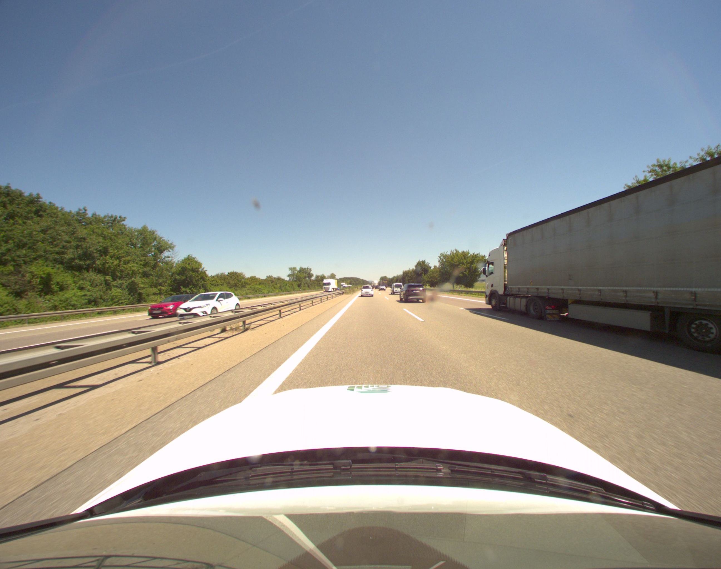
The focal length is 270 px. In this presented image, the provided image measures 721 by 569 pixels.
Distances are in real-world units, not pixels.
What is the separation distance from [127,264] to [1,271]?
9.63 meters

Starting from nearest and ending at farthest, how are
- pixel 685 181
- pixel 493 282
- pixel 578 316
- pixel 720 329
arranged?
1. pixel 720 329
2. pixel 685 181
3. pixel 578 316
4. pixel 493 282

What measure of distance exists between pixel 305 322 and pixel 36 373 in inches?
318

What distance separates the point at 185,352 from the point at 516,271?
14.0 m

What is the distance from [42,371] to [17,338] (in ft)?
43.3

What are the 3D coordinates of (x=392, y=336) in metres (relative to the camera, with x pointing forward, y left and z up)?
(7.88, -0.77, -1.56)

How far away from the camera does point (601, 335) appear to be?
7683 millimetres

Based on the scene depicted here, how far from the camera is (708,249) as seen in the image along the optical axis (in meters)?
5.69

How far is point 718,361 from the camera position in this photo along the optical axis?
16.8ft

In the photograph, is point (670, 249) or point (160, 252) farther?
point (160, 252)

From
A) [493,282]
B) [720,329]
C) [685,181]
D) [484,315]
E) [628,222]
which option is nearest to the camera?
[720,329]

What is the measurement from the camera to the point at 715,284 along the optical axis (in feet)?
18.3

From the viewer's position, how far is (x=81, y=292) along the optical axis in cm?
2435

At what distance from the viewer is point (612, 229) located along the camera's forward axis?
25.9ft

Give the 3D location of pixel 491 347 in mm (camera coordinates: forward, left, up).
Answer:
(6443, -2997, -1521)

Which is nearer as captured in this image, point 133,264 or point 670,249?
point 670,249

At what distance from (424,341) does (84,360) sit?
6.52 m

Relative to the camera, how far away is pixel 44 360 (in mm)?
3365

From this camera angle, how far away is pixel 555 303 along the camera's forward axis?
10.4 m

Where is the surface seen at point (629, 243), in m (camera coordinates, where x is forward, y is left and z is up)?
(7.38, -7.22, 1.06)

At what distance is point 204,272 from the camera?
41.0m

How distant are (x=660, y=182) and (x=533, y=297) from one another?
674 cm

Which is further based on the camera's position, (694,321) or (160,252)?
(160,252)
